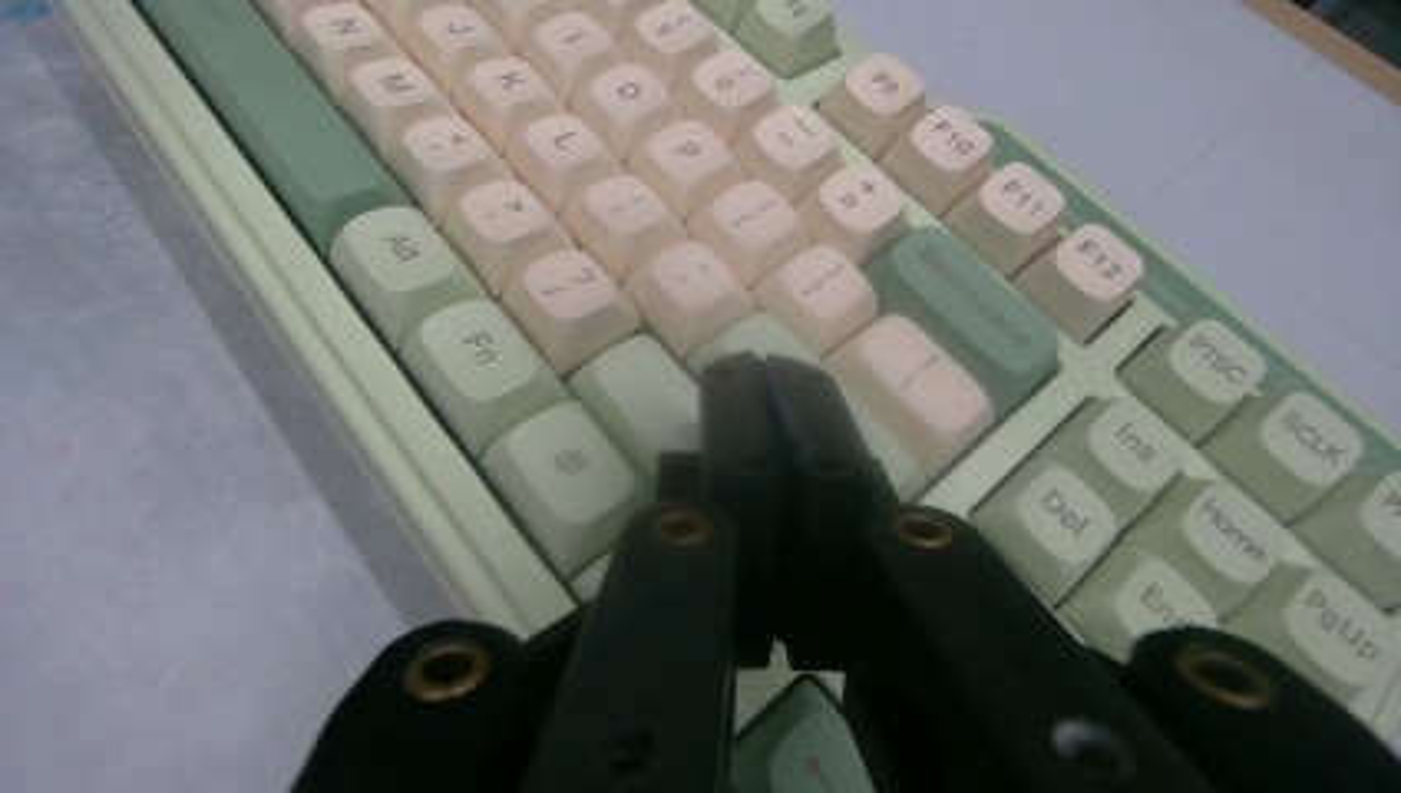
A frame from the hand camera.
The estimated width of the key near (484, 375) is 0.7in.
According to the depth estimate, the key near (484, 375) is 4.3in from the camera.
